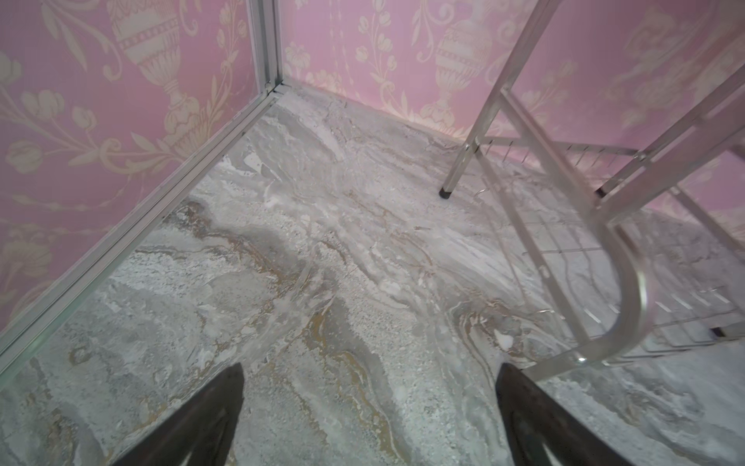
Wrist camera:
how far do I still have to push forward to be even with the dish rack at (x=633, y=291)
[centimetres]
6 centimetres
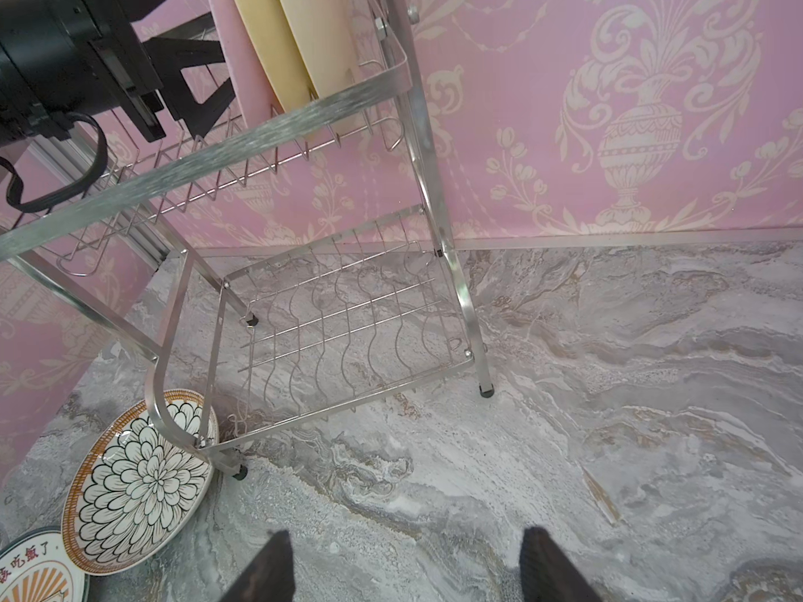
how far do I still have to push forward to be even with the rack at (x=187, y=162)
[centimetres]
14 centimetres
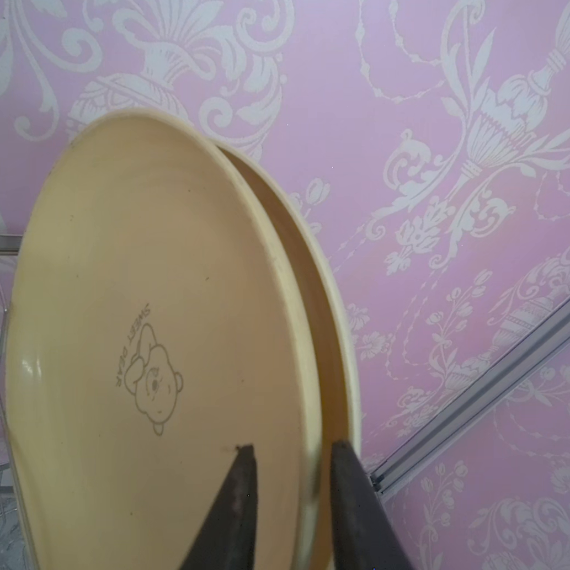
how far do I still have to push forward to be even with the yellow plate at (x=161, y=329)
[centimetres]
6 centimetres
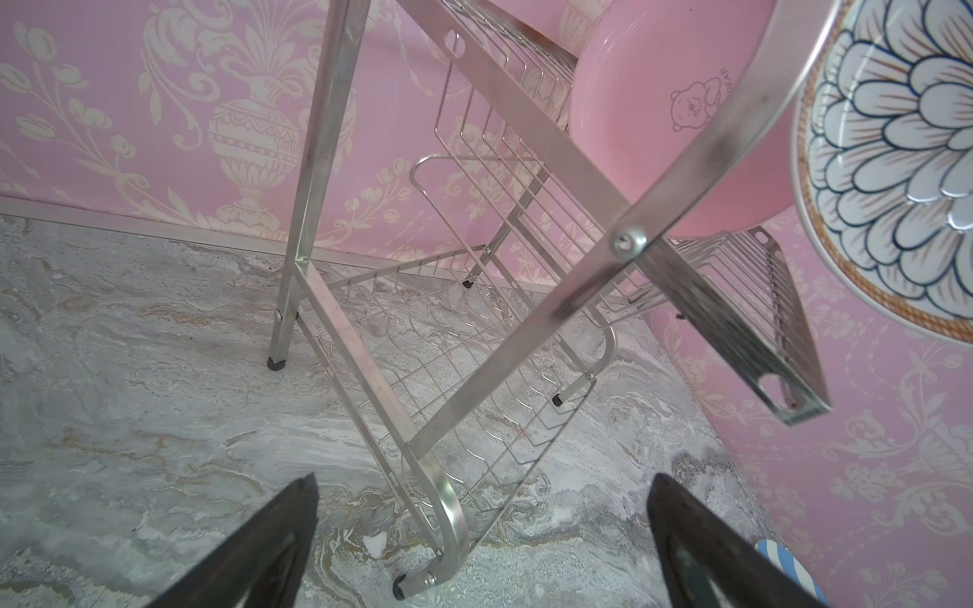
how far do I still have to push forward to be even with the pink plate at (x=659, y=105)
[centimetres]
25 centimetres
